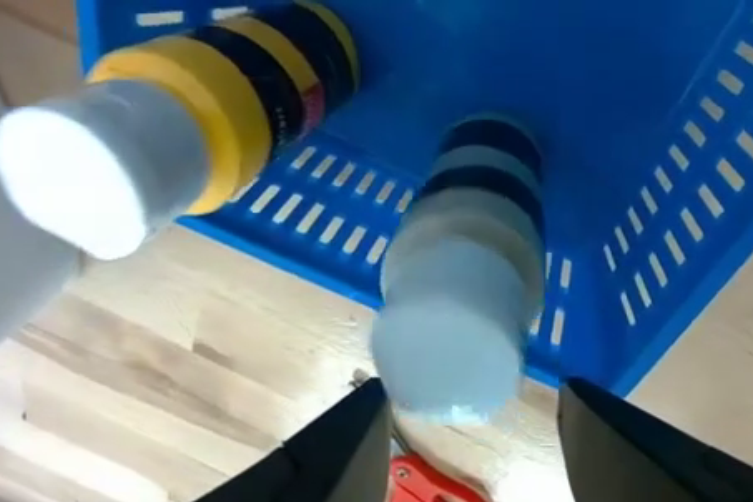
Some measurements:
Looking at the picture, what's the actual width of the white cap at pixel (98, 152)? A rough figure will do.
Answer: 3 centimeters
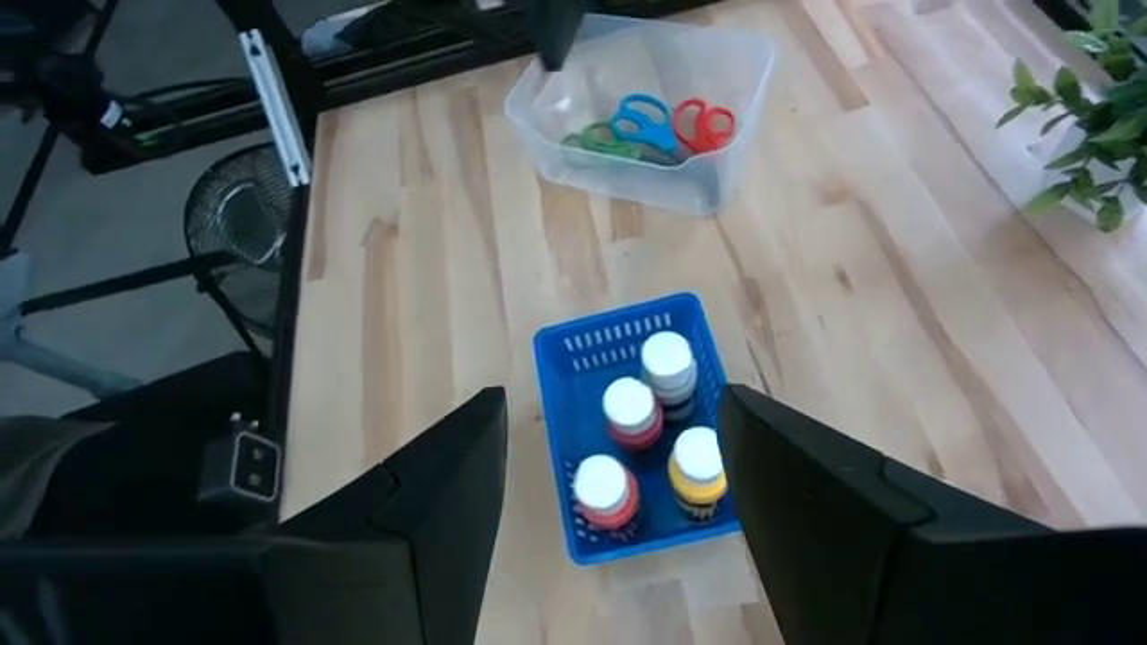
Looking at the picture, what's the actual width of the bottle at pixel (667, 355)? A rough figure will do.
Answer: 3 centimeters
